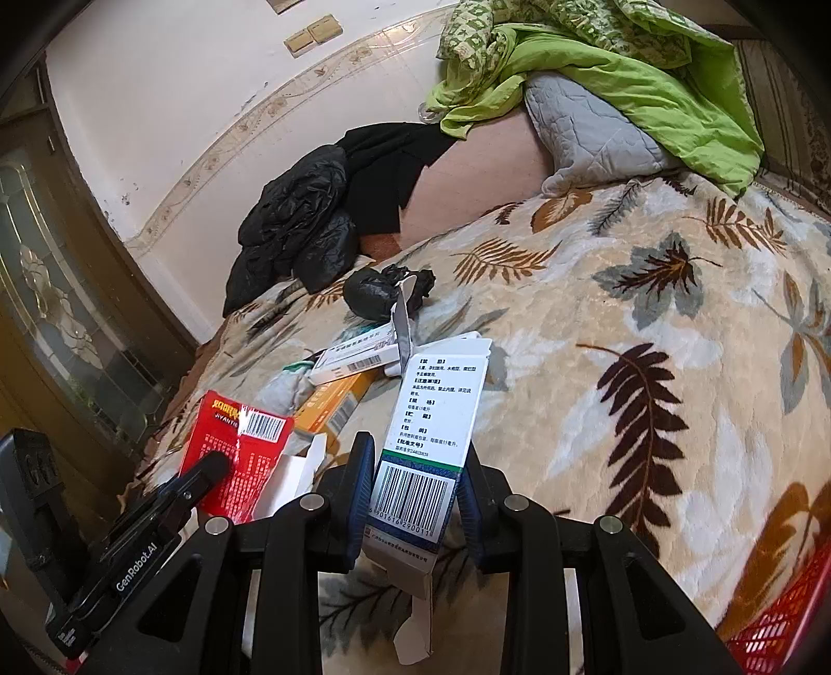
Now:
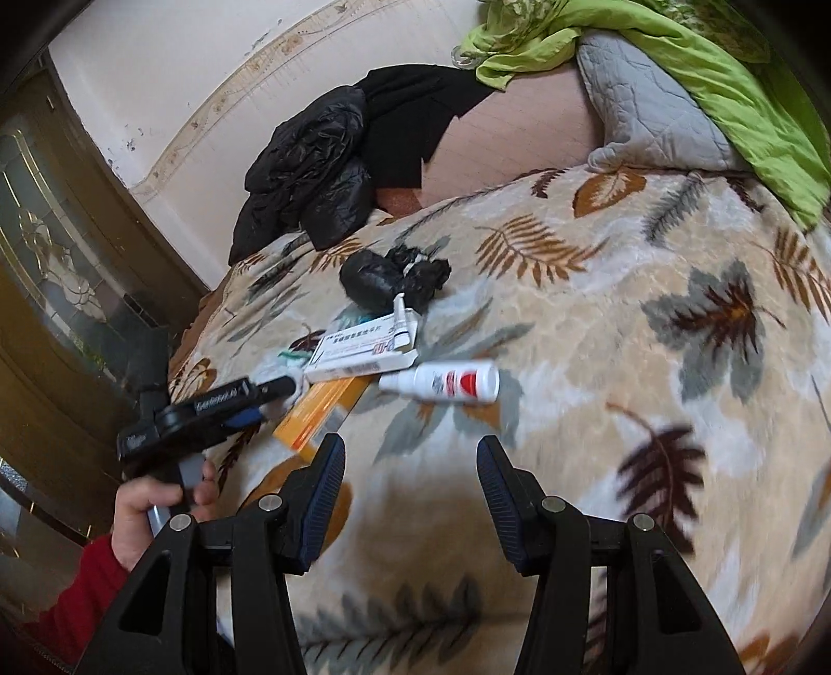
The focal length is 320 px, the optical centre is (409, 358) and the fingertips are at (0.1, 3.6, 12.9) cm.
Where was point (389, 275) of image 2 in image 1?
[385, 285]
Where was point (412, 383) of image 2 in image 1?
[413, 364]
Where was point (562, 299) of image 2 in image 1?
[528, 289]
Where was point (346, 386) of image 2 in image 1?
[355, 379]
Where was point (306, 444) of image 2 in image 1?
[324, 425]
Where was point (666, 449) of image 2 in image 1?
[634, 362]
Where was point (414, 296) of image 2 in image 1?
[406, 304]
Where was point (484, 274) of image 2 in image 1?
[462, 285]
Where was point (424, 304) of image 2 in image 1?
[415, 310]
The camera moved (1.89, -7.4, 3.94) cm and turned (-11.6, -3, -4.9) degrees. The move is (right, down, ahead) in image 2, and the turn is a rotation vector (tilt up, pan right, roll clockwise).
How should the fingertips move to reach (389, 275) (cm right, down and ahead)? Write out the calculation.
Match in image 1: (385, 285)
Lens distortion: small
With the camera's turn undone = (385, 285) rotated by (11.6, 3, 4.9) degrees = (410, 212)
Shift in y = 212 - 275 = -63 px
Pixels from centre = 212 - 358 = -146 px
Depth = (focal length * move down - pixels from centre * move ahead) / shift = (320 * (-7.4) - (-146) * 3.94) / (-63) = (-2368 - (-575.24)) / (-63) = -1792.76 / (-63) = 28.5 cm
Right of the camera ≈ -1.8 cm
Down from the camera ≈ -7.6 cm
From the fingertips = (right, down, depth) - fingertips = (-1.8, -7.6, 28.5) - (0.1, 3.6, 12.9) = (-1.9, -11.2, 15.6) cm
Between the fingers? no
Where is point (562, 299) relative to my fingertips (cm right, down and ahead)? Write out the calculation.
Match in image 1: (528, 289)
Lens distortion: small
With the camera's turn undone = (528, 289) rotated by (11.6, 3, 4.9) degrees = (565, 227)
Shift in y = 227 - 299 = -72 px
Pixels from centre = 227 - 358 = -131 px
Depth = (focal length * move down - pixels from centre * move ahead) / shift = (320 * (-7.4) - (-131) * 3.94) / (-72) = (-2368 - (-516.14)) / (-72) = -1851.86 / (-72) = 25.7 cm
Right of the camera ≈ 13.5 cm
Down from the camera ≈ -5.2 cm
From the fingertips = (right, down, depth) - fingertips = (13.5, -5.2, 25.7) - (0.1, 3.6, 12.9) = (13.4, -8.8, 12.8) cm
Between the fingers? no
